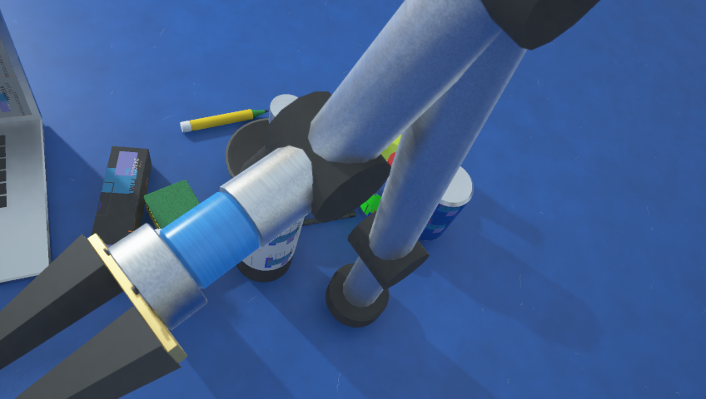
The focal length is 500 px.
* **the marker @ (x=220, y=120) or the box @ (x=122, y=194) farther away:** The marker
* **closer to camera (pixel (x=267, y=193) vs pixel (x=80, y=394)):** Pixel (x=80, y=394)
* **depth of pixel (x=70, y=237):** 62.5cm
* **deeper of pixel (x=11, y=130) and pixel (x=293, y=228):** Pixel (x=11, y=130)
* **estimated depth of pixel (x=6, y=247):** 59.0cm
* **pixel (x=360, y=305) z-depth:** 61.8cm
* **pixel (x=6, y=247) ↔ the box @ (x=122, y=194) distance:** 14.1cm
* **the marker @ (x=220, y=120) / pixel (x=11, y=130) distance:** 27.1cm
